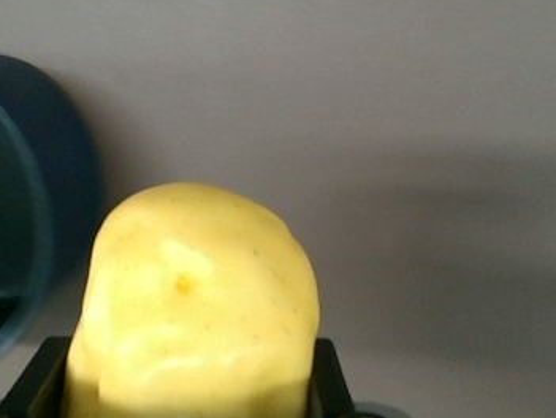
Report the depth value at the potato at (187,358). 5.0 inches
How far is the point at (316,263) from where the picture was taken? 13.9 inches
I need to know: is the point at (59,212) over 5.4 inches from the camera? Yes or no? Yes
Order the point at (125,382) and the point at (122,154) by distance to the camera: which is closest? The point at (125,382)
need distance the point at (125,382) to the potato at (187,358) 0.6 inches
Seen from the camera, which is farther off, the point at (78,350) or the point at (301,117)? The point at (301,117)
Calculate the distance from the point at (537,176) to the point at (78,350). 10.4 inches
What's the as-the-crow-flies distance from the point at (122,154) to the point at (316,263)? 5.0 inches
